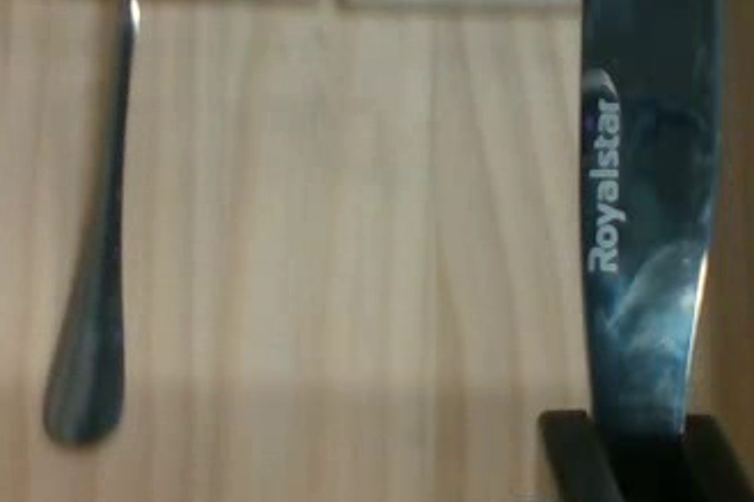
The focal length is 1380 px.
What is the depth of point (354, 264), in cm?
40.8
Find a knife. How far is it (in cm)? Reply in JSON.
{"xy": [649, 104], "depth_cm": 17.1}
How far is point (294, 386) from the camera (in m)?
0.40
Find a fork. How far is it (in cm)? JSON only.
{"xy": [122, 60], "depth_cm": 41.0}
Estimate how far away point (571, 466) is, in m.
0.16
